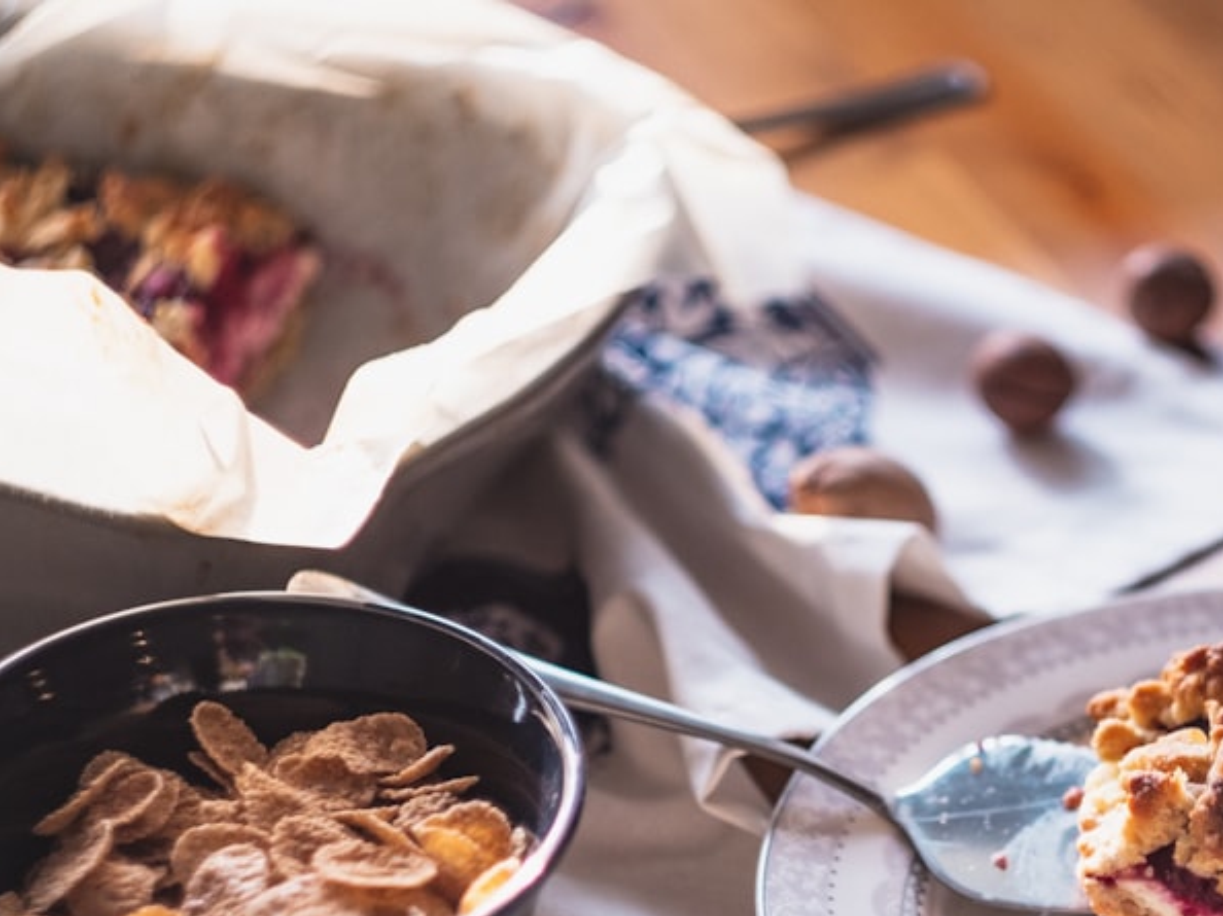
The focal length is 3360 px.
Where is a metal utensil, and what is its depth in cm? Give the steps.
Location: (937, 812)
Edges: (289, 583), (1073, 849)
Span in the image = sqrt((1073 - 289)^2 + (849 - 583)^2) = 828 px
Actual span ≈ 17.5 cm
Depth = focal length * actual span / span in the image = 3360 * 17.5 / 828 = 71.0 cm
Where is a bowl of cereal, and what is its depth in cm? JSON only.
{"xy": [241, 865], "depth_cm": 63.2}
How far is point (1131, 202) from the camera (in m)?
0.977
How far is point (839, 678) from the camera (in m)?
0.792
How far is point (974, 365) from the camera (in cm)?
89.1
